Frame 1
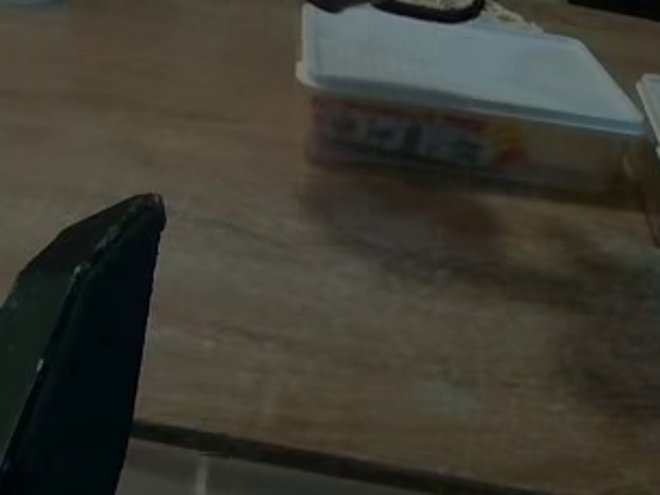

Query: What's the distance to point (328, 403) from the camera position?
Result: It's roughly 32.0 cm from the lens.
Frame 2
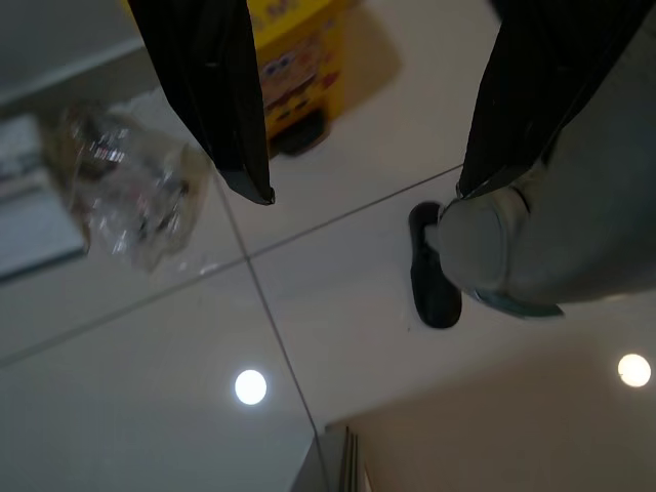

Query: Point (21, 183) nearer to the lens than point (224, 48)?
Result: No
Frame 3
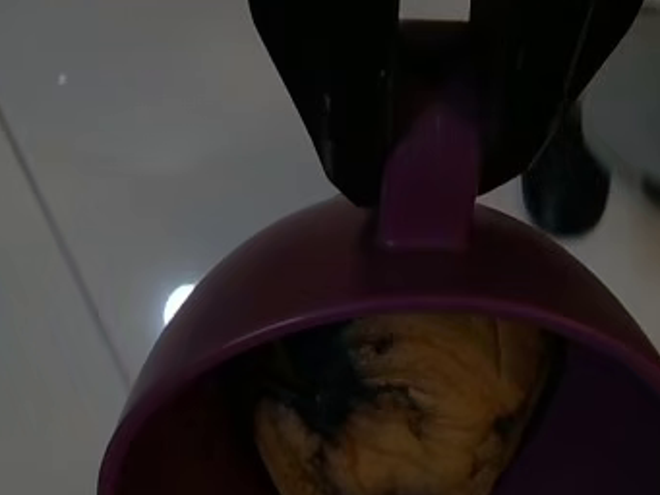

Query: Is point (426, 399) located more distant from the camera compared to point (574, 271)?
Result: Yes
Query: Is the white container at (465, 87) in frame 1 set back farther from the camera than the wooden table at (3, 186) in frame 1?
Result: Yes
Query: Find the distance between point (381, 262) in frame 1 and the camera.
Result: The depth is 39.8 cm.
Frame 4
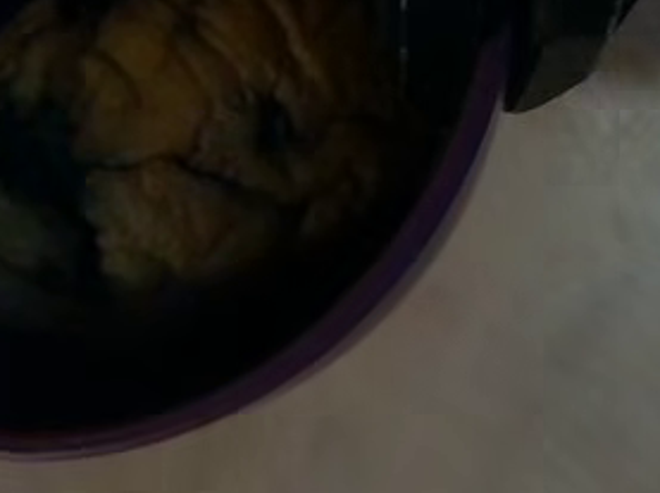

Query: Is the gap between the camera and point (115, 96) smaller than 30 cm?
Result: Yes
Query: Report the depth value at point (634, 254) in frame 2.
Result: 19.2 cm from the camera.
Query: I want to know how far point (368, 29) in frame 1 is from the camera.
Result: Point (368, 29) in frame 1 sits about 51.4 cm away.
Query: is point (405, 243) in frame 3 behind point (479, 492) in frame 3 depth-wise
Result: No
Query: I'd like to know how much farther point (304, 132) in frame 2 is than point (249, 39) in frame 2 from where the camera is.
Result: by 53.1 cm
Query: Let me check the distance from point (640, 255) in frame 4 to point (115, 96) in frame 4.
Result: ~16.3 cm
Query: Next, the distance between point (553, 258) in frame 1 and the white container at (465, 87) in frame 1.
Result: approx 10.4 cm
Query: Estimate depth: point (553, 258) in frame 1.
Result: Looks like 42.6 cm.
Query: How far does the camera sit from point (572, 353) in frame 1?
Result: Maybe 36.5 cm.
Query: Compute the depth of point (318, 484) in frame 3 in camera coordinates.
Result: I'd say 13.6 cm.
